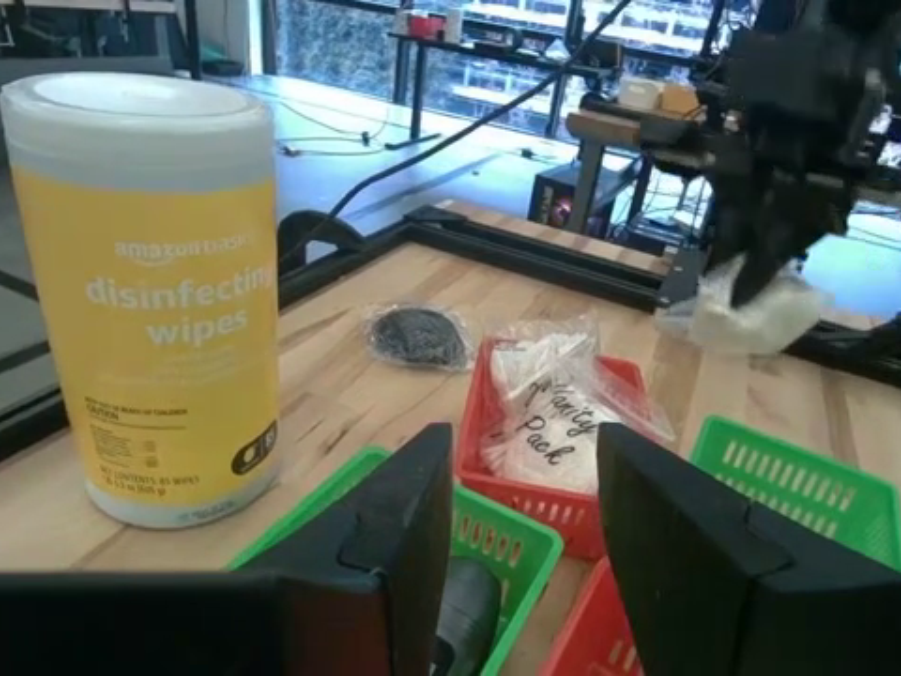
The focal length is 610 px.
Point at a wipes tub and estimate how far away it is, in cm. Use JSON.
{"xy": [156, 299], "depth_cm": 25.4}
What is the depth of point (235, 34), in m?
4.815
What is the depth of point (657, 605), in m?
0.080
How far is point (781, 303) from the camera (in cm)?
34.1
